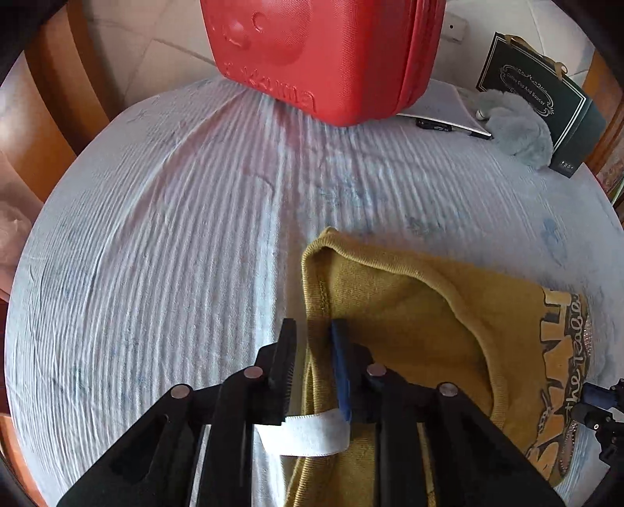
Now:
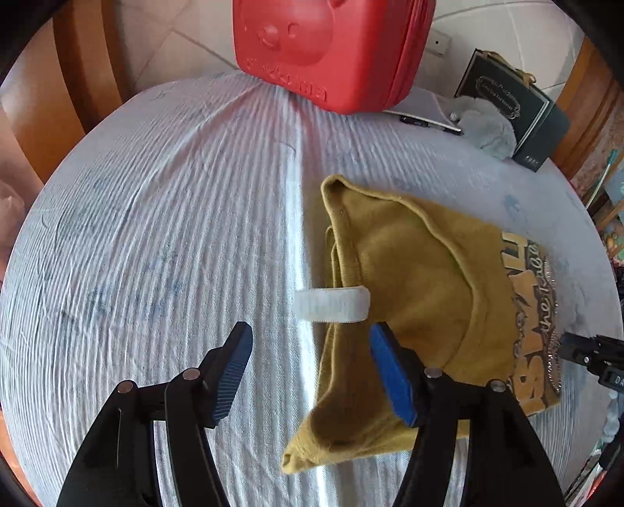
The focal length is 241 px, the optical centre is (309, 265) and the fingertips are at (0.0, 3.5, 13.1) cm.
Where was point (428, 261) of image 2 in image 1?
[442, 355]
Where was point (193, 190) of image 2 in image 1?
[152, 255]
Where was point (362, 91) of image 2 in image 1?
[357, 93]
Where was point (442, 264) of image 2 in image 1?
[462, 356]
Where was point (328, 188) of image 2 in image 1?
[310, 261]
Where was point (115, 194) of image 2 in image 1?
[84, 252]
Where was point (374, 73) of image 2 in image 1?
[372, 69]
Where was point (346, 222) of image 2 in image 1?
[326, 320]
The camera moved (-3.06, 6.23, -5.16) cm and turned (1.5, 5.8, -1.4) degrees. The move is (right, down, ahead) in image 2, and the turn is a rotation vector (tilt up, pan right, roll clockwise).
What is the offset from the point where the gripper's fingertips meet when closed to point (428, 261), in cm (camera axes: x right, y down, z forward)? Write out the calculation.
Same point in image 1: (442, 355)
Lens distortion: too large to triangulate
Depth ≈ 16.1 cm
Right of the camera ≈ 8.7 cm
Down from the camera ≈ -0.3 cm
From the fingertips = (right, down, depth) - fingertips = (8.7, -0.3, 16.1) - (0.0, 3.5, 13.1) = (8.7, -3.8, 3.0) cm
Would the fingertips close on that exact spot? no
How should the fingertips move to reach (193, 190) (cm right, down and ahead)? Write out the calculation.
Same point in image 1: (152, 255)
Lens distortion: too large to triangulate
Depth ≈ 19.8 cm
Right of the camera ≈ -10.8 cm
Down from the camera ≈ -6.9 cm
From the fingertips = (right, down, depth) - fingertips = (-10.8, -6.9, 19.8) - (0.0, 3.5, 13.1) = (-10.8, -10.4, 6.7) cm
Would the fingertips close on that exact spot? no
